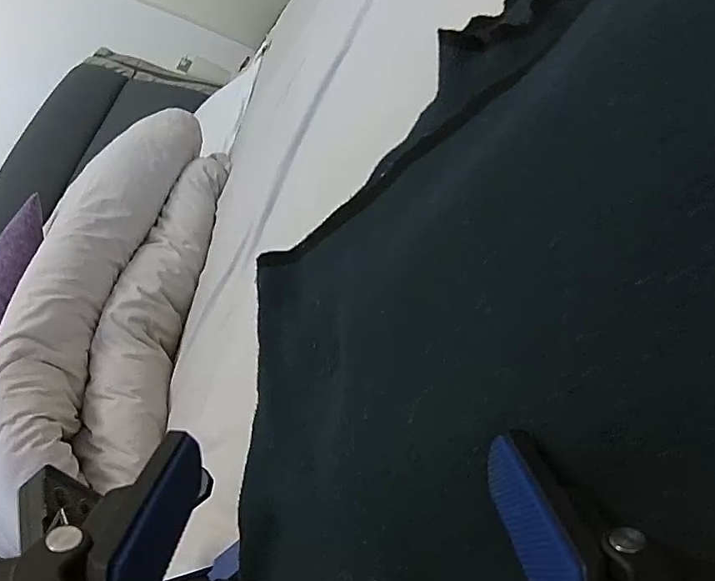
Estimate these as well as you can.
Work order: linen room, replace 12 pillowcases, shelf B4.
Estimate the camera's range to the rolled duvet near x=92, y=300. 72.8 cm
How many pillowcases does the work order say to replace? The work order says to replace 12 pillowcases.
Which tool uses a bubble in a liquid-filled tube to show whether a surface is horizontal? A spirit level
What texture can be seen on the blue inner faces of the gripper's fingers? They have fine ridges running across them.
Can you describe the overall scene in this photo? The camera looks across a bed with a white sheet and a dark piece of fabric spread over it. Pale, puffy bedding is bunched up on the left, near a purple item and a dark grey padded panel. Two gripper fingers with blue pads show at the bottom of the view.
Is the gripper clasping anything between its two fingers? No, its fingers are open and nothing is clasped between them.
